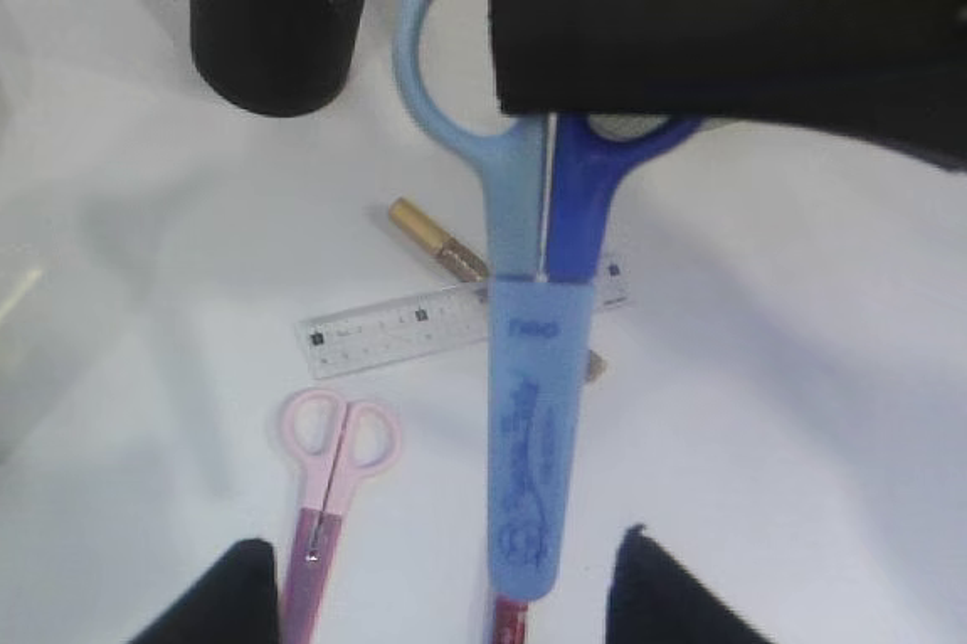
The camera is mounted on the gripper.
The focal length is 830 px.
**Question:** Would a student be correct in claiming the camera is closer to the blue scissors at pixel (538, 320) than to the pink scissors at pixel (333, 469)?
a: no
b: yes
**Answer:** b

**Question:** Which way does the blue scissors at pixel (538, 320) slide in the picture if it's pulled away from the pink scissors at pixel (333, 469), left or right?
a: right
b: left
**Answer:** a

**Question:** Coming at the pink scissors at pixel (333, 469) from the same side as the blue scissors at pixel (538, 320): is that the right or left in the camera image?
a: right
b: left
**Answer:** a

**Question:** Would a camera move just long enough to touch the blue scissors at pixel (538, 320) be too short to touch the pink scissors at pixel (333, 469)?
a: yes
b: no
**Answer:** a

